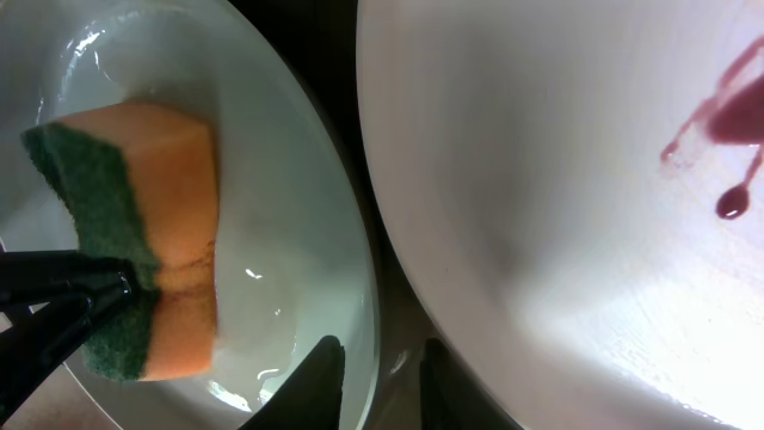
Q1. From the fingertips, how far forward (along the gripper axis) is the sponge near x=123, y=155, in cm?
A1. 3.3 cm.

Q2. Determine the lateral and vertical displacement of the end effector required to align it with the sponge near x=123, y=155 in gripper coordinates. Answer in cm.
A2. Left: 7.2 cm, up: 4.1 cm.

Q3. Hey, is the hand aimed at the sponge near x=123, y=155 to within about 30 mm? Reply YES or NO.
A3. NO.

